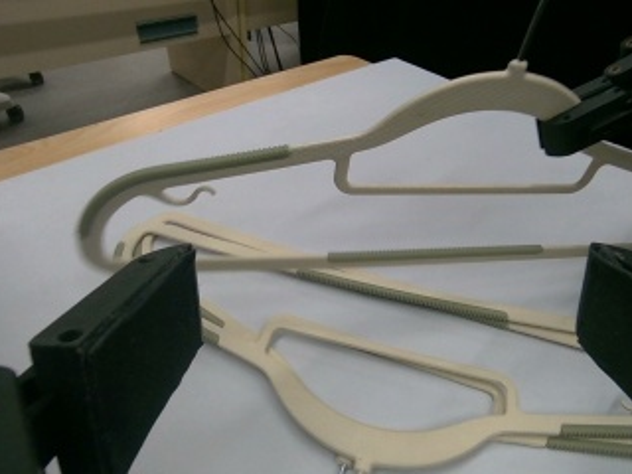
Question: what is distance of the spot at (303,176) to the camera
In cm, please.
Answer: 41.4 centimeters

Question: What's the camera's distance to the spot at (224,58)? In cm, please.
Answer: 173.8 centimeters

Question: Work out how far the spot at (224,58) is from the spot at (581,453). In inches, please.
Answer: 71.0 inches

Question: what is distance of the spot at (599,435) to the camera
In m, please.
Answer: 0.227 meters

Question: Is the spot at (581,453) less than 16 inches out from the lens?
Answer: Yes

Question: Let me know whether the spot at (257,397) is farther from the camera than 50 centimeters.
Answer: No

